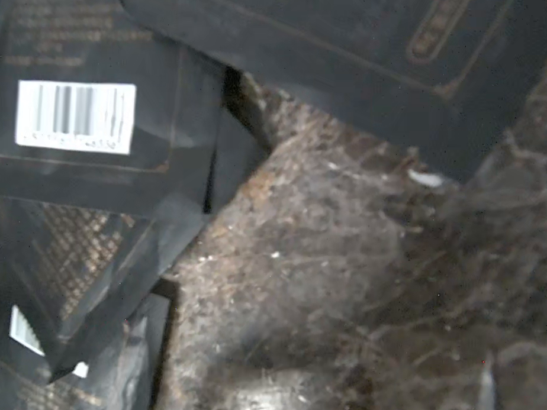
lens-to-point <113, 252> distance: 10 centimeters
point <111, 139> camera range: 9 centimeters
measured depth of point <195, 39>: 9 centimeters
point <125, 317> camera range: 10 centimeters
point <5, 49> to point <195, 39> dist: 5 centimeters
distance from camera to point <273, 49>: 8 centimeters
